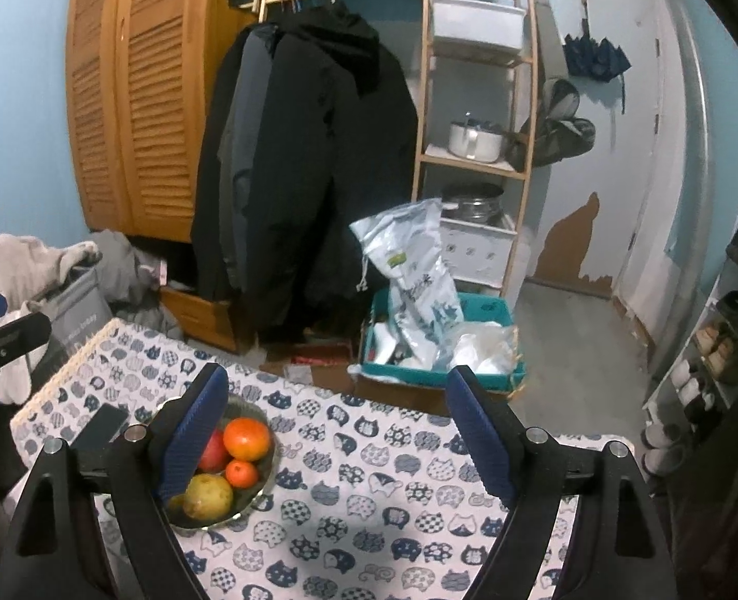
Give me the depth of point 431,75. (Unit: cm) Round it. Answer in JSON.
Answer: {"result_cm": 84}
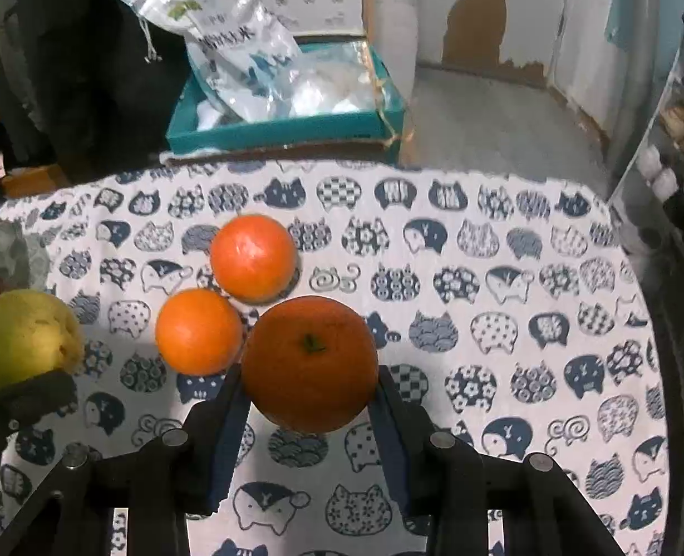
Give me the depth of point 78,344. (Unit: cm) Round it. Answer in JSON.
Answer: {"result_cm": 12}
